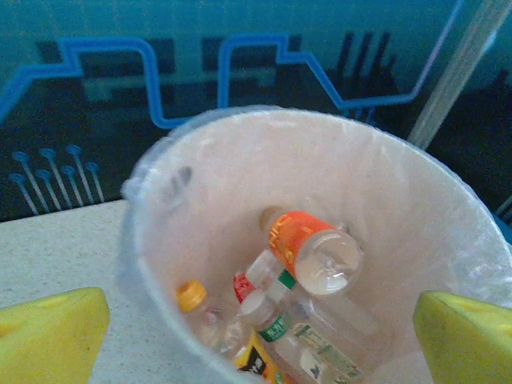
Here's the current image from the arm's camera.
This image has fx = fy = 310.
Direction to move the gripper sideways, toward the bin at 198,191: left.
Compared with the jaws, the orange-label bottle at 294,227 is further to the right in the image.
